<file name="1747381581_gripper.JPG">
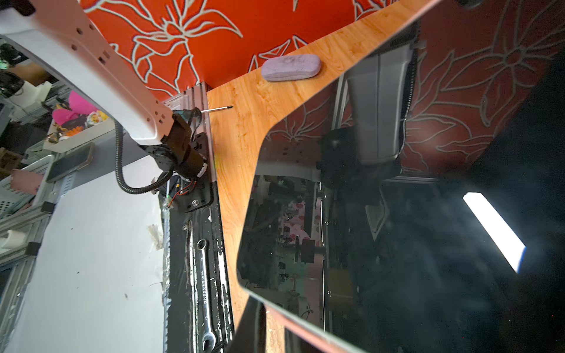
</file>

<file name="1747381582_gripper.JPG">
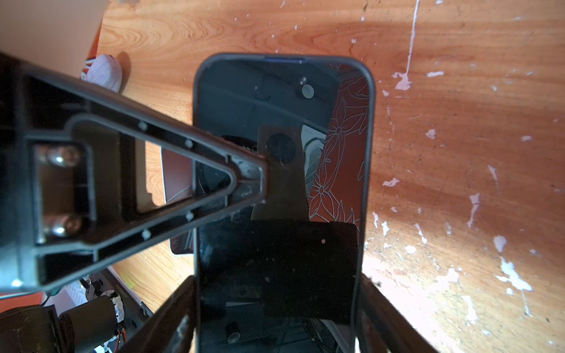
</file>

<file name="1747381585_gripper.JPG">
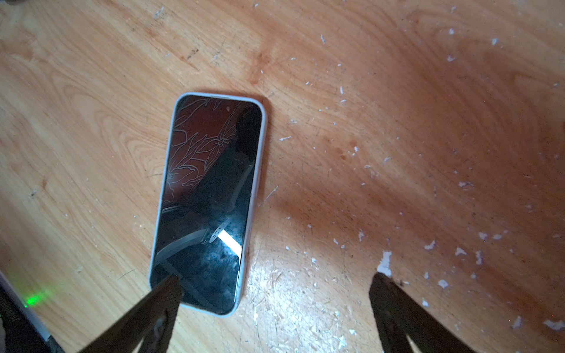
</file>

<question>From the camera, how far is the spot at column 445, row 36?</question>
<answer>13.7 cm</answer>
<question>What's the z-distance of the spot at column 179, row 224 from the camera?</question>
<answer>15.0 cm</answer>
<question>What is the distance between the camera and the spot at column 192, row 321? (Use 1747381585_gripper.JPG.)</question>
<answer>15.6 cm</answer>
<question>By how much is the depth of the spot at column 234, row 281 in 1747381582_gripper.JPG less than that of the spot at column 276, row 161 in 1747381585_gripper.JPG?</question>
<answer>6.5 cm</answer>
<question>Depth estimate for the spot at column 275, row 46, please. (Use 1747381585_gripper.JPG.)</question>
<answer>15.5 cm</answer>
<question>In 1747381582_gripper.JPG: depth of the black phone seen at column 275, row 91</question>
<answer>8.3 cm</answer>
